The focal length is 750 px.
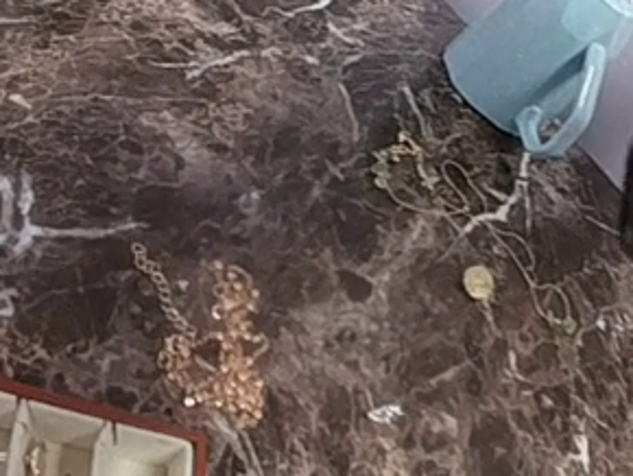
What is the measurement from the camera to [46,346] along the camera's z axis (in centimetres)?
22.1

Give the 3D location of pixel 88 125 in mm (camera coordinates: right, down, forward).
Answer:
(-89, -44, 282)

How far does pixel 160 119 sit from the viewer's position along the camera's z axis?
305 mm

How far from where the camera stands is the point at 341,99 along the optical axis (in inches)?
15.13

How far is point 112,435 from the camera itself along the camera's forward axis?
0.196 meters

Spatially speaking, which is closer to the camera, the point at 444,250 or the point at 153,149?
the point at 153,149

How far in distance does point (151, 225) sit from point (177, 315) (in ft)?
0.122

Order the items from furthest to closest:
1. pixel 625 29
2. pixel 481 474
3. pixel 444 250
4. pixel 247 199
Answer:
1. pixel 625 29
2. pixel 444 250
3. pixel 247 199
4. pixel 481 474

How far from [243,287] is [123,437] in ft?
0.299

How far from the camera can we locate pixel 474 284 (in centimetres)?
34.6

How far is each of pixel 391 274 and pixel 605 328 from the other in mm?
154

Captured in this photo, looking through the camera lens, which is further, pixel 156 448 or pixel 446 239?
pixel 446 239

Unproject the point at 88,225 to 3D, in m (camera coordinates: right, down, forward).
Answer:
(-0.080, -0.005, 0.255)

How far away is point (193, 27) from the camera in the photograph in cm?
35.1

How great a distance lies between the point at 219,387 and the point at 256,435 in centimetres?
2.0

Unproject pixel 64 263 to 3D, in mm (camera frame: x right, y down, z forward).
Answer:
(-85, 7, 242)

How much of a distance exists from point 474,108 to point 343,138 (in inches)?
5.20

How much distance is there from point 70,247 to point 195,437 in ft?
0.274

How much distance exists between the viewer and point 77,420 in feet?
0.620

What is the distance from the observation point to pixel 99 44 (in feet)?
1.015

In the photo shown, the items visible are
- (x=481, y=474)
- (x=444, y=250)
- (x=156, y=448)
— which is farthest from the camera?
(x=444, y=250)

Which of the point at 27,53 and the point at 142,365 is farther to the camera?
the point at 27,53

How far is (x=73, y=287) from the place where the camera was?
0.239 m
